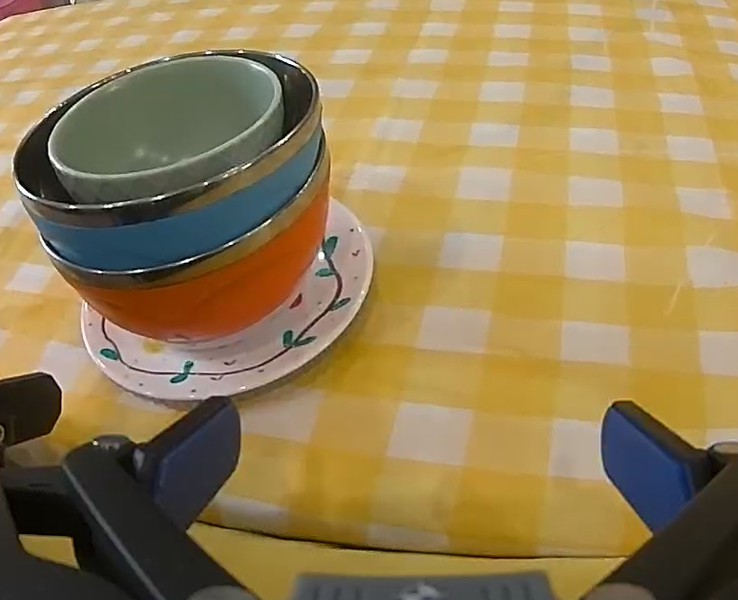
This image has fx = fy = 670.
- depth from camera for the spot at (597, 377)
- Around 27.8 centimetres.
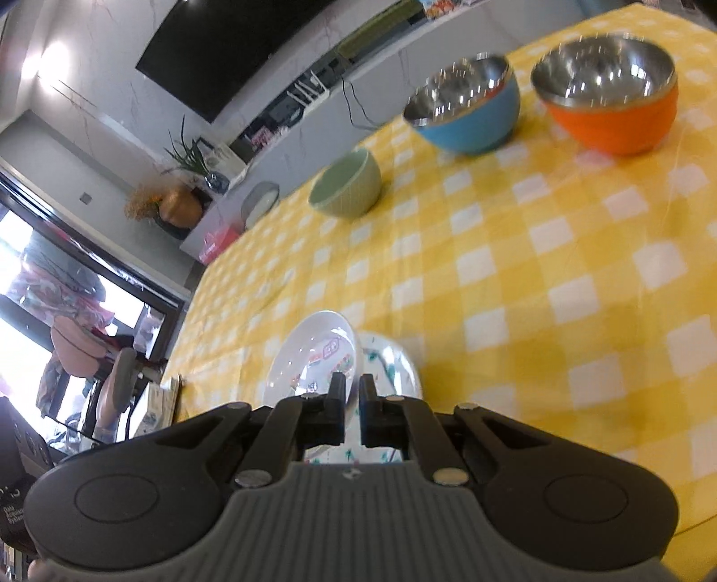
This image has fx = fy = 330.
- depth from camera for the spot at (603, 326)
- Around 15.4 centimetres.
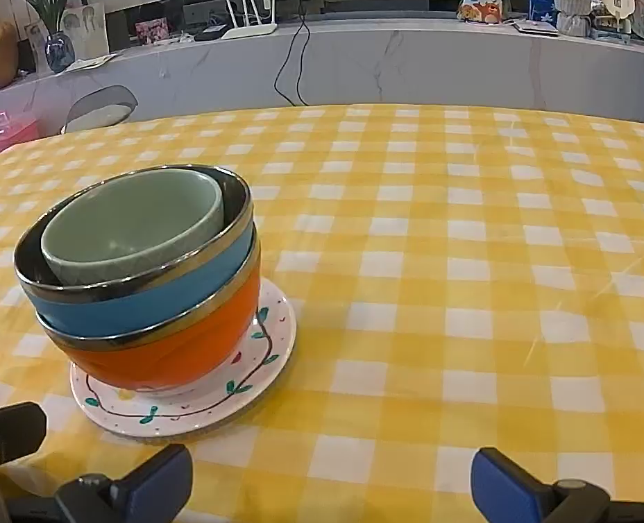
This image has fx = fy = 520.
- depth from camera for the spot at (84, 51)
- Around 197.6 centimetres.
